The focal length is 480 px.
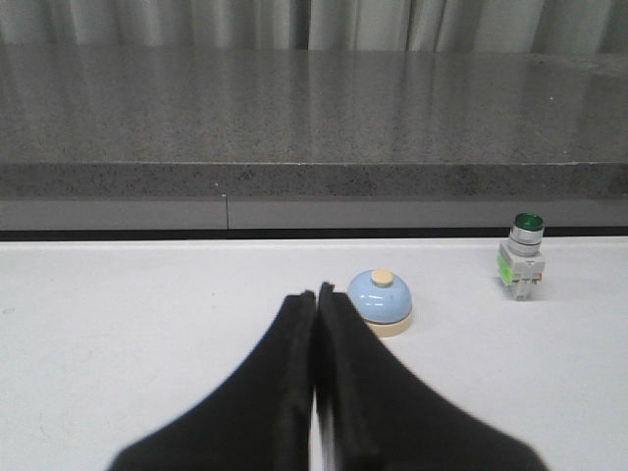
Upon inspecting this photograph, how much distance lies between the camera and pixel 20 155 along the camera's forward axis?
50.0cm

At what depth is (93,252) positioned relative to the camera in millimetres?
516

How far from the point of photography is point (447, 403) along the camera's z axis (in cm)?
7.1

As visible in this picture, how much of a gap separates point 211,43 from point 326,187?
0.703 meters

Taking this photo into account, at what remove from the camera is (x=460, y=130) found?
595 millimetres

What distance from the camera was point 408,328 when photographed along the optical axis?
0.428m

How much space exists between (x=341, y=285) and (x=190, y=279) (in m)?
0.151

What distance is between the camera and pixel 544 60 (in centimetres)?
99.8

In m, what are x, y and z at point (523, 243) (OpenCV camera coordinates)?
(0.188, 0.027, 0.436)

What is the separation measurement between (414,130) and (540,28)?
71.8 cm

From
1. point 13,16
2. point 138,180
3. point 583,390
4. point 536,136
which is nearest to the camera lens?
point 583,390

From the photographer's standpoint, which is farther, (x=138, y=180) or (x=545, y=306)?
(x=138, y=180)

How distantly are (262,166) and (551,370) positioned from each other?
1.049 feet

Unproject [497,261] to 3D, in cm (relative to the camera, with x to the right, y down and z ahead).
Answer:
(19.5, 5.1, 51.9)

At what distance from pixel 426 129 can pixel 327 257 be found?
21.4 centimetres

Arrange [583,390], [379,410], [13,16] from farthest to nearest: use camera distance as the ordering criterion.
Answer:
1. [13,16]
2. [583,390]
3. [379,410]

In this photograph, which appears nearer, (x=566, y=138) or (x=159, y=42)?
(x=566, y=138)

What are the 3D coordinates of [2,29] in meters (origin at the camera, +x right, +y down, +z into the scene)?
(-0.657, -0.386, 1.017)

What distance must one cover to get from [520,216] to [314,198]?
20.8 cm

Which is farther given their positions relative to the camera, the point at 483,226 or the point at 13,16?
the point at 13,16

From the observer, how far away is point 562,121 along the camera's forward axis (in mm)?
639

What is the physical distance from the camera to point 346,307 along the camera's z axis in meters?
0.112

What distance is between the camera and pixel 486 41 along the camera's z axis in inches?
44.47
